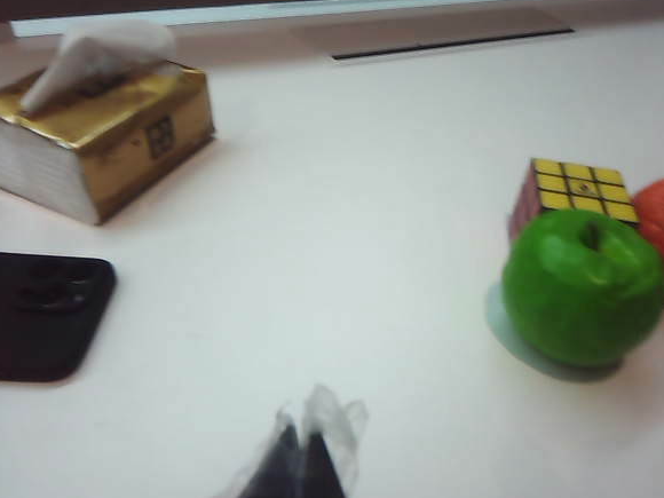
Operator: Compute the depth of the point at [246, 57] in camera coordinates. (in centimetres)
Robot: 56.6 centimetres
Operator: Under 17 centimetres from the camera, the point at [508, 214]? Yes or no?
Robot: no
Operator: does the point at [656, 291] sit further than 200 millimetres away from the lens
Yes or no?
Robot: yes
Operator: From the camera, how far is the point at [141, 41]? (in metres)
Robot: 0.374 metres
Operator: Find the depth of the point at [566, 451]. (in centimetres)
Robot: 25.1 centimetres
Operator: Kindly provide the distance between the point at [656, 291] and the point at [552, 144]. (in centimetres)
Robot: 25.6 centimetres
